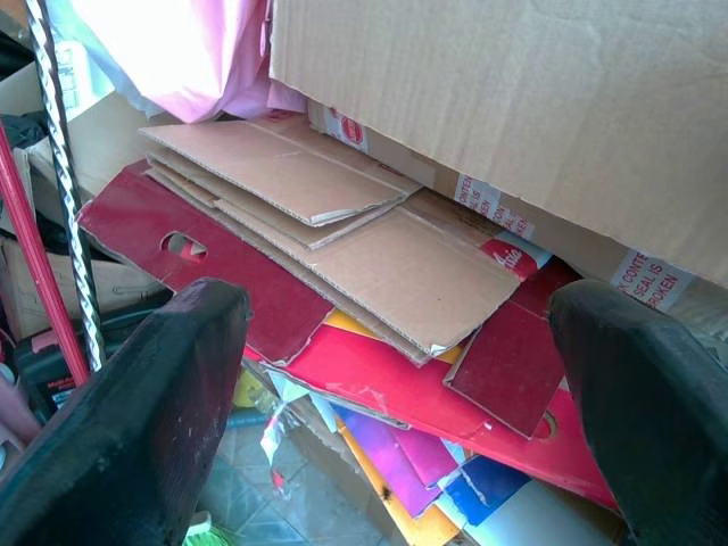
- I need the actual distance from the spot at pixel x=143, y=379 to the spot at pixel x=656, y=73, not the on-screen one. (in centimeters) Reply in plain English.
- The Euclidean distance from the spot at pixel x=143, y=379 to the spot at pixel x=656, y=73 measures 27.0 centimetres.
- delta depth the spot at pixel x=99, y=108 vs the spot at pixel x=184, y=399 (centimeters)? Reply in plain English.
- The range offset of the spot at pixel x=99, y=108 beyond the spot at pixel x=184, y=399 is 54.1 centimetres.
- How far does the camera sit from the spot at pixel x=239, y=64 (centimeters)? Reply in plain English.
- In this image, the depth of the spot at pixel x=239, y=64 is roughly 46.0 centimetres.
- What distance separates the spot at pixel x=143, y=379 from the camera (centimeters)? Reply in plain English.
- In camera coordinates, the spot at pixel x=143, y=379 has a depth of 6.0 centimetres.
